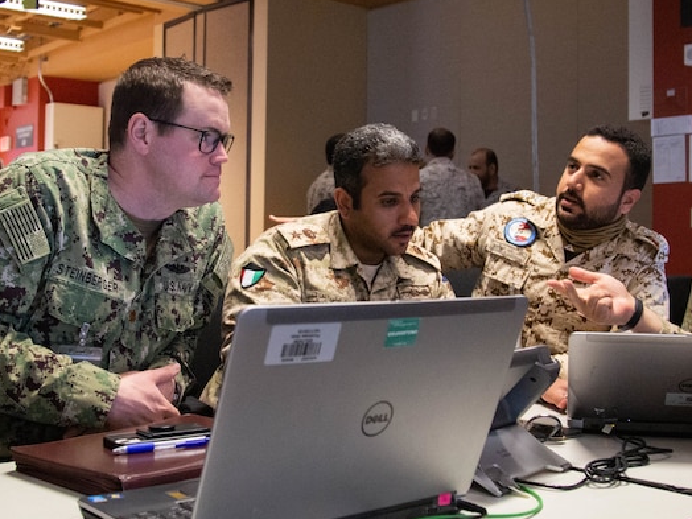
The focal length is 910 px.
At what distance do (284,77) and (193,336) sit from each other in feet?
19.9

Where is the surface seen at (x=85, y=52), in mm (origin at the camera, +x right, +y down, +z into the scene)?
(-3265, -2594, 11223)

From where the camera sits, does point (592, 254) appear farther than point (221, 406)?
Yes

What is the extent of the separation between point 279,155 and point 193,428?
649 cm

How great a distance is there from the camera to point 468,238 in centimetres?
289

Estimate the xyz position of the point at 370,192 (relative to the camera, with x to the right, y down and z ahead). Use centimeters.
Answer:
(6, -16, 220)

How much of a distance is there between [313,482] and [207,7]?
810 cm

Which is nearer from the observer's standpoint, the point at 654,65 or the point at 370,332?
the point at 370,332

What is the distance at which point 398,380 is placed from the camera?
1.02m

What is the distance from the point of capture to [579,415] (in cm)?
178

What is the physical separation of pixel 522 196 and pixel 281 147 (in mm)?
5082

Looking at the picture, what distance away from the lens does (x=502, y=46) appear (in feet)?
23.3

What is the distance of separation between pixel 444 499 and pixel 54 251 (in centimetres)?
99

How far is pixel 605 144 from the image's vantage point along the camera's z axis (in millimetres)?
2617

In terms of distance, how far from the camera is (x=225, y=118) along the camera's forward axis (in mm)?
1955

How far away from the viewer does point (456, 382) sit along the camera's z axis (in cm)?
109

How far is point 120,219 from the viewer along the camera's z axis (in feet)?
6.18

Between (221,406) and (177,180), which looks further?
(177,180)

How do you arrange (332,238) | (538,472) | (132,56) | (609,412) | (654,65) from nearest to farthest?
(538,472) < (609,412) < (332,238) < (654,65) < (132,56)

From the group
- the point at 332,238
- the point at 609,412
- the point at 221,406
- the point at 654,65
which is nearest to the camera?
the point at 221,406

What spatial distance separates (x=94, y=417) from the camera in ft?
5.34

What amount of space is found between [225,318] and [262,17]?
20.4ft

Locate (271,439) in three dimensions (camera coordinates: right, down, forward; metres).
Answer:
(-0.08, 0.18, 0.93)
